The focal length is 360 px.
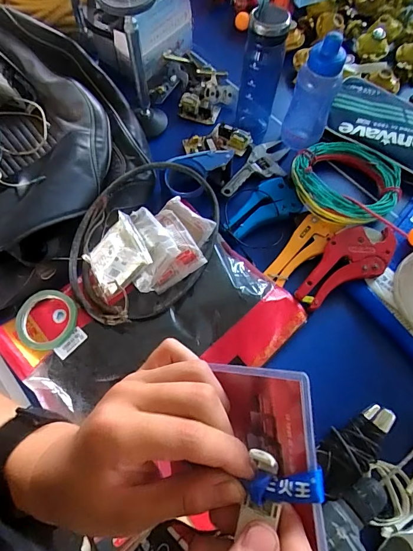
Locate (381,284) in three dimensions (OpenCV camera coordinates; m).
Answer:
(0.319, 0.016, 0.662)

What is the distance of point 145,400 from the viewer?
0.199 meters

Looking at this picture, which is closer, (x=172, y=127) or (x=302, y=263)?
(x=302, y=263)

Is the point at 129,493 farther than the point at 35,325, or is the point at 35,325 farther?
the point at 35,325

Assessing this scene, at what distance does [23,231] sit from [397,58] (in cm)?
100.5

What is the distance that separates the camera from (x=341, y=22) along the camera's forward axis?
967 millimetres

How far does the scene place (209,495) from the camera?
18.5cm

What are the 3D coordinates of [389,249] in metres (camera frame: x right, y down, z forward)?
(0.334, -0.048, 0.662)

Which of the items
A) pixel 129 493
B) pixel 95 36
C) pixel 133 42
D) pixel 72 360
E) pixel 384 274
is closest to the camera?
pixel 129 493

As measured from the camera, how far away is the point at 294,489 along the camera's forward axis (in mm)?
176

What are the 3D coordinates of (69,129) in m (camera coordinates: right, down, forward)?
(-0.285, -0.303, 0.753)

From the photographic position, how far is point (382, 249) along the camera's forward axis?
26.17 inches

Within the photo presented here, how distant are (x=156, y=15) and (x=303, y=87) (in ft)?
1.318

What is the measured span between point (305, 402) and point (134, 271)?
1.387 feet

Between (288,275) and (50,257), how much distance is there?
423 mm

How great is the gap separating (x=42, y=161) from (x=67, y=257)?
0.227 m

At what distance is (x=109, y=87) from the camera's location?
822 mm

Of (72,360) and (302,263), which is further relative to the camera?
(302,263)

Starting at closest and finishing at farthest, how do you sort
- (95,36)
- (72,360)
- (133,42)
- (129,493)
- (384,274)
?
(129,493) → (72,360) → (384,274) → (133,42) → (95,36)

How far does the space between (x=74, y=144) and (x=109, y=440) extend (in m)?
0.673

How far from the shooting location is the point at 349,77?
0.877 meters

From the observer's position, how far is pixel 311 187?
69.3 centimetres

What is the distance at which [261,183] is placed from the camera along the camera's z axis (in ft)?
2.492
